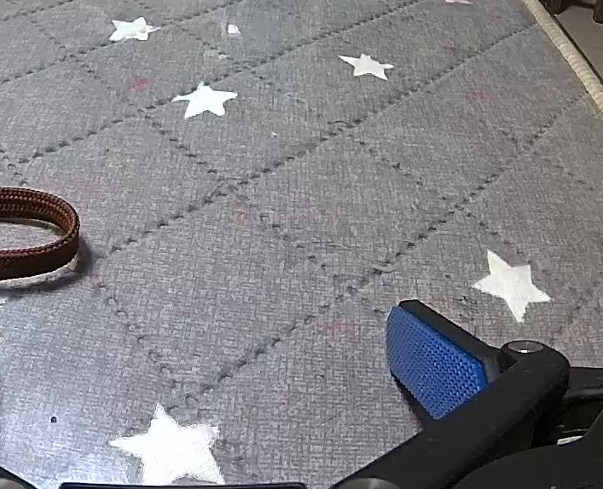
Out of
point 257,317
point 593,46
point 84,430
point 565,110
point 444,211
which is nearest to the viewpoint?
point 84,430

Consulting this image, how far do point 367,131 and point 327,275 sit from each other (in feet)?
0.227

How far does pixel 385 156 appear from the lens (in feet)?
0.672

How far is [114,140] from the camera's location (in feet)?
0.642

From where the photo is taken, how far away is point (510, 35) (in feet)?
0.946

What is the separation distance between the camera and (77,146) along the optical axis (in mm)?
192

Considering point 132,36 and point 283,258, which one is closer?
point 283,258

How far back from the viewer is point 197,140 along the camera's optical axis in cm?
20.0

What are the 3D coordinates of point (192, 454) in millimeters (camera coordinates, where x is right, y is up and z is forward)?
(-21, -44, 125)

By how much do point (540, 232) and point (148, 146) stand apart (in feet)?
0.413

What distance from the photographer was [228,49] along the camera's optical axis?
0.246 m

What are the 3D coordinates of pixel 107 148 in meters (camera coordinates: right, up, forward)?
(-0.061, 0.030, 0.192)

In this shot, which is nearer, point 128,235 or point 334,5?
point 128,235

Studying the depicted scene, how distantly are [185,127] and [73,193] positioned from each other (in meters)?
0.047

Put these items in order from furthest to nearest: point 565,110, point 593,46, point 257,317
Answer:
point 593,46, point 565,110, point 257,317

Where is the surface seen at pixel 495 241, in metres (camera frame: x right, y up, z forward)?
(0.057, 0.000, 0.182)

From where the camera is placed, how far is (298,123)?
214mm

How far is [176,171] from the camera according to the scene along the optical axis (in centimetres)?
18.8

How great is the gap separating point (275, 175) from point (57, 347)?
85 millimetres

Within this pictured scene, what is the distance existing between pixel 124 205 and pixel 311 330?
0.065 m

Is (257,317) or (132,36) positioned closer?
(257,317)

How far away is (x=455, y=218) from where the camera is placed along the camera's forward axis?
187 millimetres

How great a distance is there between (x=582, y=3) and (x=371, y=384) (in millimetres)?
2492
